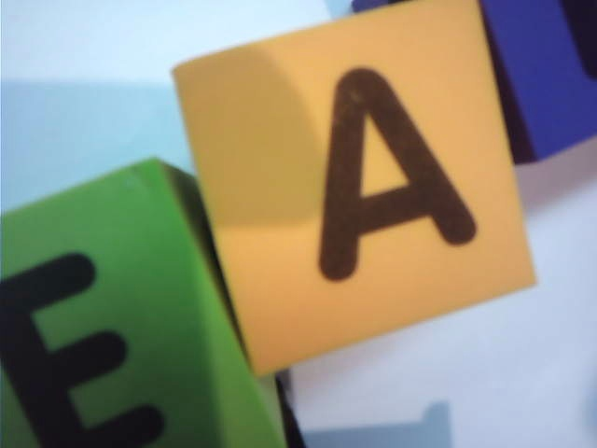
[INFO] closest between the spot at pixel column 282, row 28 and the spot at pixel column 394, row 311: spot at pixel column 394, row 311
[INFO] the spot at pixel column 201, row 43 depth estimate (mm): 109
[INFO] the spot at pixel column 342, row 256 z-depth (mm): 66
